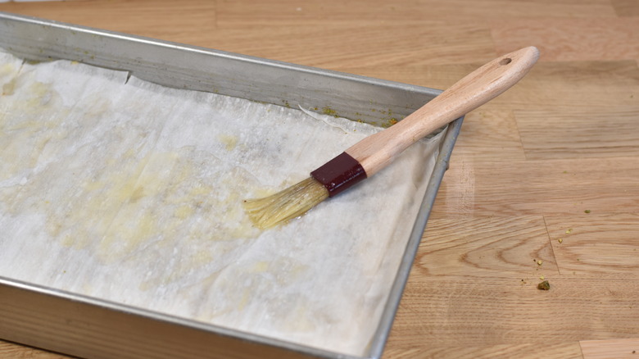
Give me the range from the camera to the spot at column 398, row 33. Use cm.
88.5 cm.

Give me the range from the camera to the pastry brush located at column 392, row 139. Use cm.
69.4 cm.

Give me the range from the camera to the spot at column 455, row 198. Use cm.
75.8 cm.

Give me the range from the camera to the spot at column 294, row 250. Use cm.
67.9 cm.

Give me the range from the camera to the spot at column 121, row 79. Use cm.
77.6 cm.

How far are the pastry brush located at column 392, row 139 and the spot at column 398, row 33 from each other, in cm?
21.2 cm.

